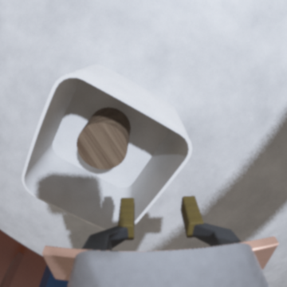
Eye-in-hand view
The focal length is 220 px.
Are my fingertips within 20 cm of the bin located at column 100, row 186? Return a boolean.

True

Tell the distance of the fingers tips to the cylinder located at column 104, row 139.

74 mm

